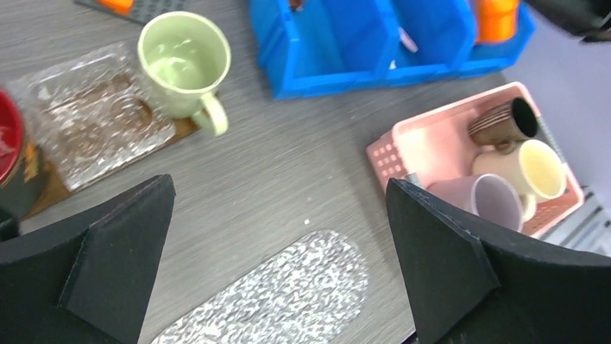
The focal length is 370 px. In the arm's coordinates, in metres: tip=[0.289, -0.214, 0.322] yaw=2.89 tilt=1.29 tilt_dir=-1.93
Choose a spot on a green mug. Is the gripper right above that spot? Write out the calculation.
Green mug: pixel (184, 52)
Spot straight below the gripper: (179, 253)
Gap right in the picture ≈ -0.026 m
Gap up in the picture ≈ 0.217 m
Picture right, in the arm's axes = (cos(yaw), sin(yaw)) = (cos(2.89), sin(2.89)) = (-0.969, 0.249)
Picture up, in the arm's axes = (-sin(yaw), cos(yaw)) = (-0.249, -0.969)
Move = gap right · picture right + gap up · picture up = -0.026 · (-0.969, 0.249) + 0.217 · (-0.249, -0.969) = (-0.029, -0.217) m
New position = tip + move = (0.289, -0.214) + (-0.029, -0.217) = (0.260, -0.431) m
Distance to move = √((-0.029)² + (-0.217)²) = 0.219 m
Lined up (within 0.02 m)? 0.219 ≥ 0.02, so no
